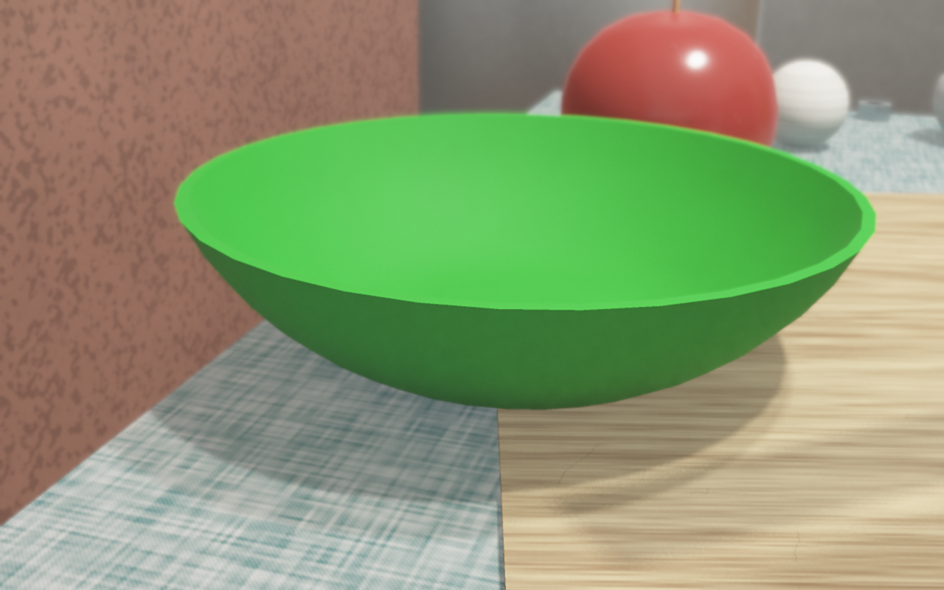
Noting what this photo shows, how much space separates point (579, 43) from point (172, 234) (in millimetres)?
1511

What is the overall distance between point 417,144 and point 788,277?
0.158m

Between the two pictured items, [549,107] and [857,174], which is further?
[549,107]

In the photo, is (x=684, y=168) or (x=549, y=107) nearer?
(x=684, y=168)

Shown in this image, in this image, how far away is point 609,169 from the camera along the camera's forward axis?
1.091ft

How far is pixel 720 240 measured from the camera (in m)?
0.301

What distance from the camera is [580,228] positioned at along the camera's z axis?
0.327 meters

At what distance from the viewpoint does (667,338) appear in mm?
199

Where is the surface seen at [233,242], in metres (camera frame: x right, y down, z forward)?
(-0.060, -0.013, 0.266)

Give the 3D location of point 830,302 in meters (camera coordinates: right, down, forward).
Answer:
(0.104, 0.002, 0.310)

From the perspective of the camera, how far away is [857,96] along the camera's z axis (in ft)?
10.455

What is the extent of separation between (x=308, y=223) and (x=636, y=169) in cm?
10.3

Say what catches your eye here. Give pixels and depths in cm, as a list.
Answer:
- ball (809,104): 47.6 cm
- bowl (523,245): 32.6 cm

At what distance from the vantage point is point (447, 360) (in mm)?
203

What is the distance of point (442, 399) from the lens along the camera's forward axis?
0.231 m

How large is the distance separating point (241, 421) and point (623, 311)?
100mm

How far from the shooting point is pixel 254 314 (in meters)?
0.489

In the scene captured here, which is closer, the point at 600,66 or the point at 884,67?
the point at 600,66
